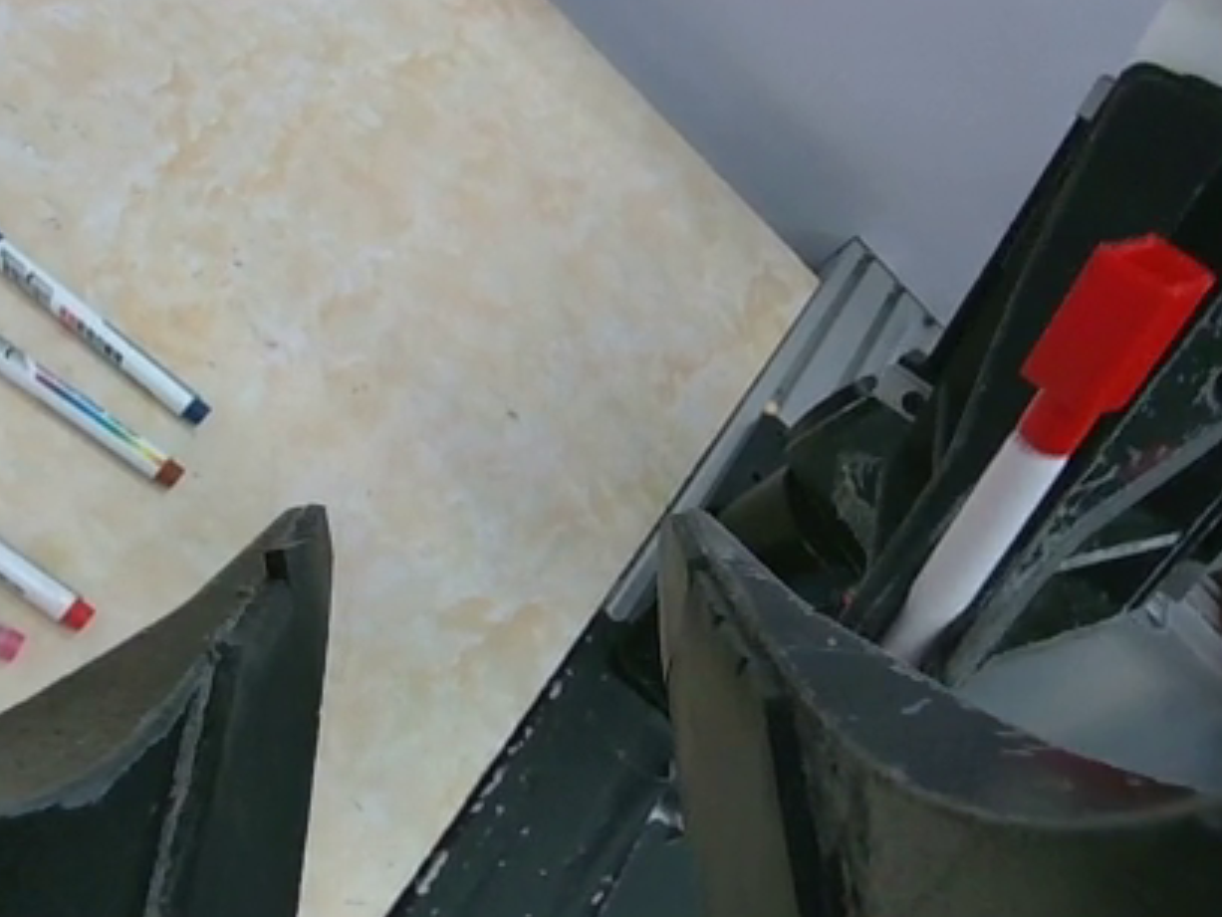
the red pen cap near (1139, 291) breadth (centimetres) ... 1.5
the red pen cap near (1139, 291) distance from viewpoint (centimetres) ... 15.6
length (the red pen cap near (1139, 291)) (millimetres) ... 34
